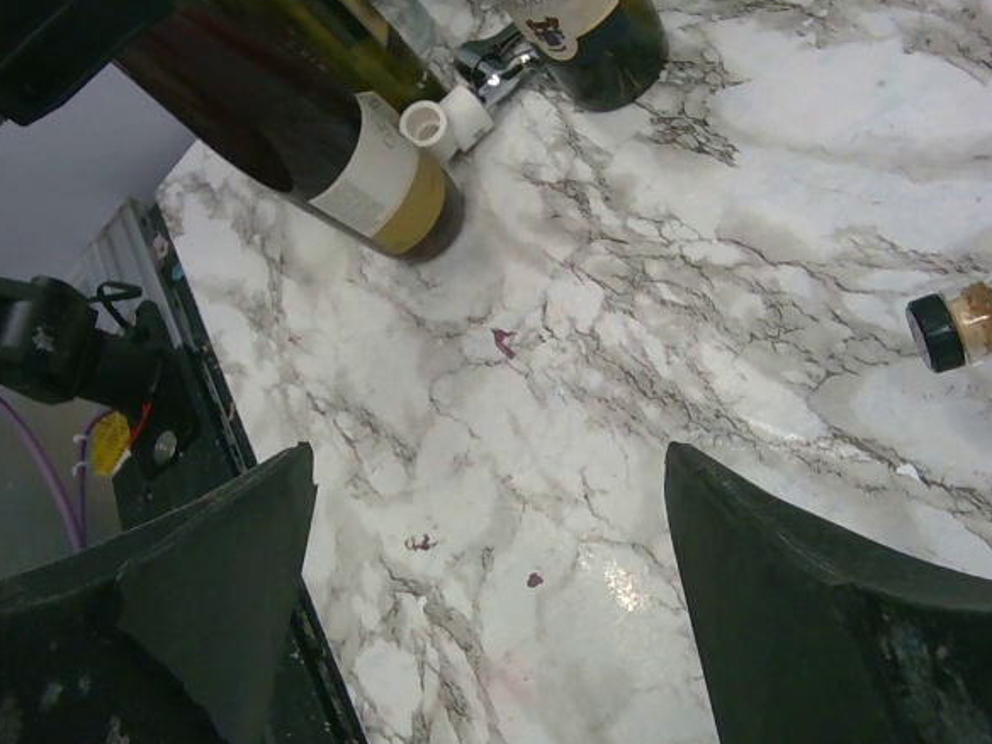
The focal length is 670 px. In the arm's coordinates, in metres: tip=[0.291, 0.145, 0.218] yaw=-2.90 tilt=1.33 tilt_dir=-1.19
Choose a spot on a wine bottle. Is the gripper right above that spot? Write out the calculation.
Wine bottle: pixel (321, 146)
Going straight down, the gripper lands at: (719, 569)
Error right in the picture ≈ -0.155 m
Error up in the picture ≈ 0.221 m
Picture right, in the arm's axes = (cos(yaw), sin(yaw)) = (cos(-2.90), sin(-2.90)) = (-0.971, -0.239)
Picture up, in the arm's axes = (-sin(yaw), cos(yaw)) = (0.239, -0.971)
Move = error right · picture right + error up · picture up = -0.155 · (-0.971, -0.239) + 0.221 · (0.239, -0.971) = (0.203, -0.178) m
Target = tip + move = (0.291, 0.145) + (0.203, -0.178) = (0.494, -0.033) m
Distance to move = √(0.203² + (-0.178)²) = 0.270 m
Lined up (within 0.02 m)? 0.270 ≥ 0.02, so no
